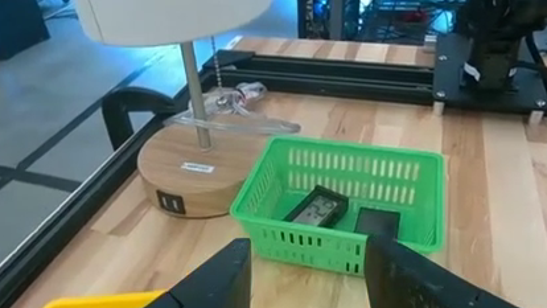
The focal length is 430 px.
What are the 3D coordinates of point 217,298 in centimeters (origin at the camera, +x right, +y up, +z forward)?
(-0.9, -2.4, 7.0)

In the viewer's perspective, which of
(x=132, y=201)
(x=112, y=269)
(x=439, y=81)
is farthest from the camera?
(x=439, y=81)

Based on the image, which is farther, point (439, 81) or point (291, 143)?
point (439, 81)

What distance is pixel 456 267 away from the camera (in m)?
0.333

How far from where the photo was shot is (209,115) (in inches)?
19.17

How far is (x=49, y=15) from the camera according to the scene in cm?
370.3

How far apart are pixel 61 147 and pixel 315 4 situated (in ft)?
4.938

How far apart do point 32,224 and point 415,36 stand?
214.5 centimetres

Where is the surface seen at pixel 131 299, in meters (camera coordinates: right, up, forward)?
(-0.088, -0.091, 0.261)

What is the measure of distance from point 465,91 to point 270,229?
329 millimetres

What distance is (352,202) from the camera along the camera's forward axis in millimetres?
398

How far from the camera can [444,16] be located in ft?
8.791

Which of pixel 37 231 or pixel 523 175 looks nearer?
pixel 37 231

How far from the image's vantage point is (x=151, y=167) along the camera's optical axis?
420mm

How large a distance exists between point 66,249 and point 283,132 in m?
0.239

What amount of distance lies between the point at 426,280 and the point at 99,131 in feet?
7.658

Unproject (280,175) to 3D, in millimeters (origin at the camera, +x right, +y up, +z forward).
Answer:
(7, -21, 409)

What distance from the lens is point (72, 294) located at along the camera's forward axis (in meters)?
0.339

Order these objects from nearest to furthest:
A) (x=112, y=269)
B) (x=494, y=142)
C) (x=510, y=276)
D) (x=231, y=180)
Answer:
1. (x=510, y=276)
2. (x=112, y=269)
3. (x=231, y=180)
4. (x=494, y=142)

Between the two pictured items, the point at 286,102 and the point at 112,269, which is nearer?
the point at 112,269

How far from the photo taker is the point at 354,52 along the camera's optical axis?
68.5cm

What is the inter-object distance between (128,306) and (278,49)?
52.8 cm

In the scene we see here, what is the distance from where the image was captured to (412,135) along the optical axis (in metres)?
0.489
